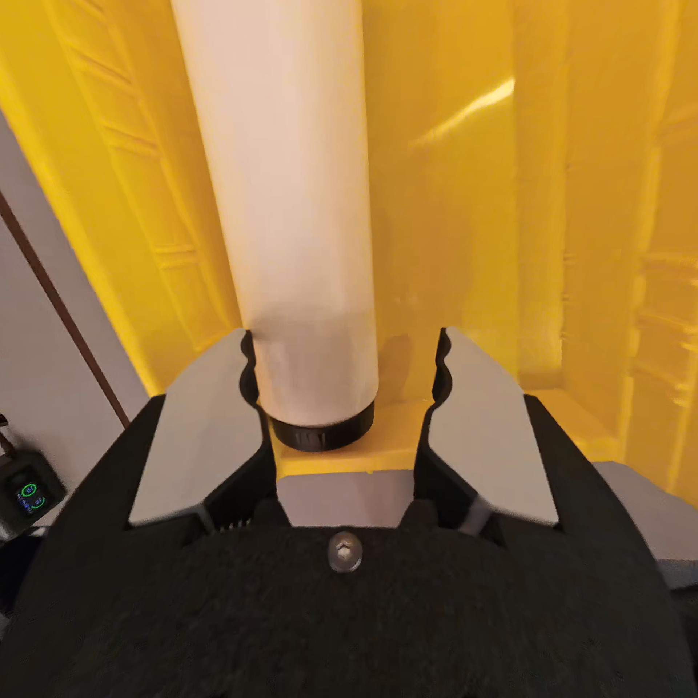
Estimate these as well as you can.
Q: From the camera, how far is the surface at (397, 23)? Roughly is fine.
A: 0.14m from the camera.
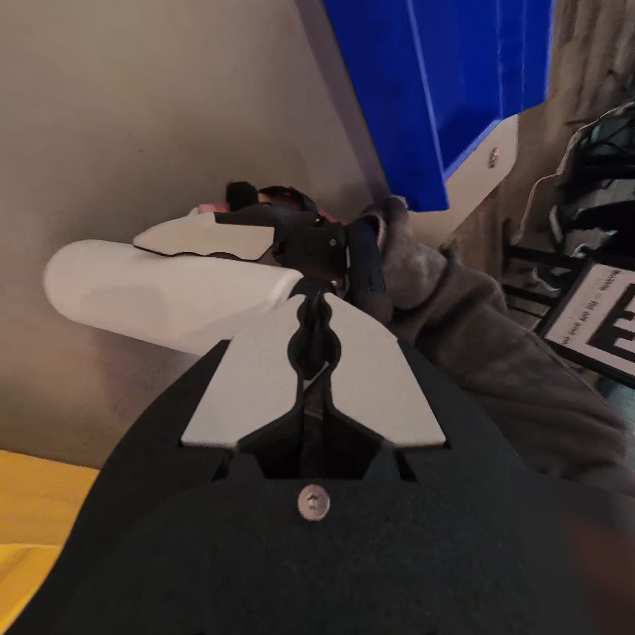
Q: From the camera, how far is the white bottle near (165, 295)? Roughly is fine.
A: 0.16m from the camera.
